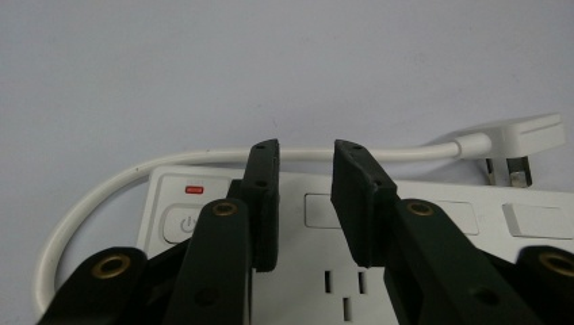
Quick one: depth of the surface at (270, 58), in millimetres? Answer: 179 mm
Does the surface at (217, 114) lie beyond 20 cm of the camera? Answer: no
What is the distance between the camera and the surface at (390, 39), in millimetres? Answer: 198 mm
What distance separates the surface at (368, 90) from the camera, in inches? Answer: 7.0 in
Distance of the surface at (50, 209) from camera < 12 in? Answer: yes
